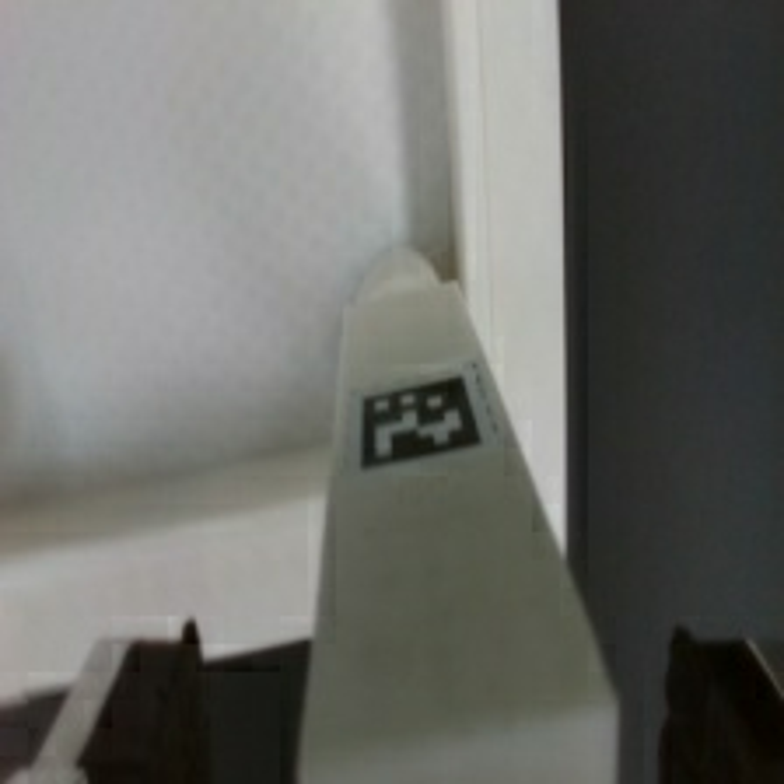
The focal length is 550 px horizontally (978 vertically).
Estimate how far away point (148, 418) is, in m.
0.19
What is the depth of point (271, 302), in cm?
18.3
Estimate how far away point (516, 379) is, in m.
0.17
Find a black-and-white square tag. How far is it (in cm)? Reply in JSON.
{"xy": [435, 418], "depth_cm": 10.0}
